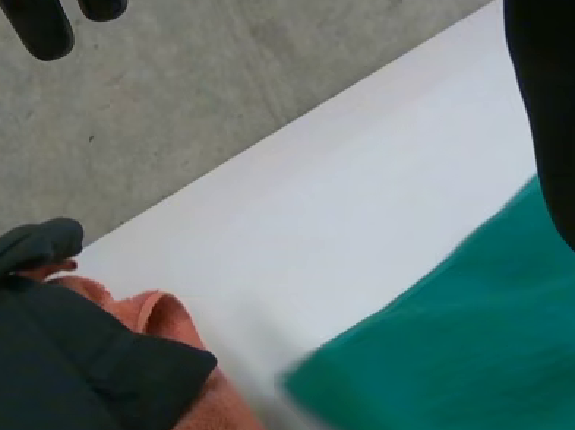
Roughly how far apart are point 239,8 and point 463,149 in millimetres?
358

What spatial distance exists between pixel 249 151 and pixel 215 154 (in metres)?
0.04

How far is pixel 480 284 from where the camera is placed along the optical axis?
0.917 feet

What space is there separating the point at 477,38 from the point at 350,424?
541 mm

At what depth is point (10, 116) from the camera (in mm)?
574

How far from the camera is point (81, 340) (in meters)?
0.28

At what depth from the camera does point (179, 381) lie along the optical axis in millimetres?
265

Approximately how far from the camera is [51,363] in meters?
0.26

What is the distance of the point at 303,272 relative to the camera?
0.36m

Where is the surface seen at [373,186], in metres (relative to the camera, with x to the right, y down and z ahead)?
(0.063, -0.021, 0.422)

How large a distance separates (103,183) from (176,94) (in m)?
0.13

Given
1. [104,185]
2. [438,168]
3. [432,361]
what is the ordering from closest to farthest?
[432,361], [438,168], [104,185]

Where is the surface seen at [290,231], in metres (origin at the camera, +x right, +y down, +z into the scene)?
(0.002, 0.012, 0.419)

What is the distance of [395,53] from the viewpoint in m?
0.75

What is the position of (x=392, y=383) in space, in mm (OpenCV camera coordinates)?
(44, 71, 247)

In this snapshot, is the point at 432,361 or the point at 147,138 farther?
the point at 147,138

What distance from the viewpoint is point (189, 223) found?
54.1 cm

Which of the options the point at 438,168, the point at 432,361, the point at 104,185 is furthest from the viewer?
the point at 104,185

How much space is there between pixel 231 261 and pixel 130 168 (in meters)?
0.27

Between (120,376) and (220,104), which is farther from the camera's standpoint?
(220,104)

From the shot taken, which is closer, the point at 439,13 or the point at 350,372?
the point at 350,372

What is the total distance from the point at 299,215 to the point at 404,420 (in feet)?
0.73

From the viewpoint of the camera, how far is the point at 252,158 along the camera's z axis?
643mm
